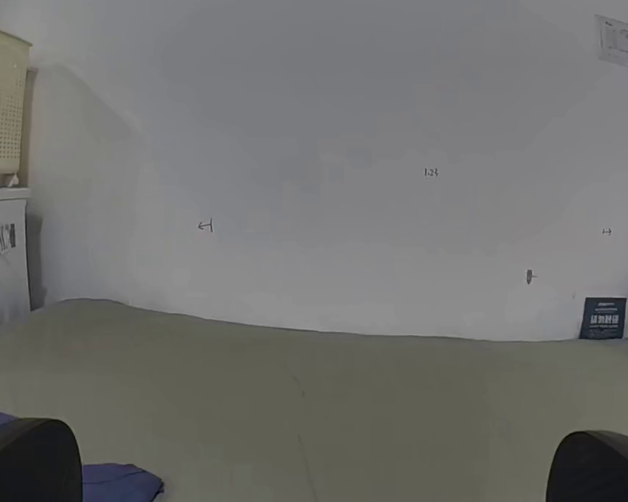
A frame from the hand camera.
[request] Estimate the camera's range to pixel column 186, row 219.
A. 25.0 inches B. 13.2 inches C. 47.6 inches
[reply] C. 47.6 inches
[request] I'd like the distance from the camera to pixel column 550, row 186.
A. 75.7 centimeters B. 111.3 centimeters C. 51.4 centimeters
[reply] B. 111.3 centimeters
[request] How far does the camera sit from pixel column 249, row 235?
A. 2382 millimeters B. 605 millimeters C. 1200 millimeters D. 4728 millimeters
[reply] C. 1200 millimeters
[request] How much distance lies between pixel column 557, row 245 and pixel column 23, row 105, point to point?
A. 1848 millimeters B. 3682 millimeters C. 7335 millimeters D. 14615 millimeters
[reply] A. 1848 millimeters
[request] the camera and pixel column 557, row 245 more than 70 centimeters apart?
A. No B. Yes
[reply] B. Yes
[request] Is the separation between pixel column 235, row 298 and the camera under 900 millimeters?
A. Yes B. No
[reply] B. No
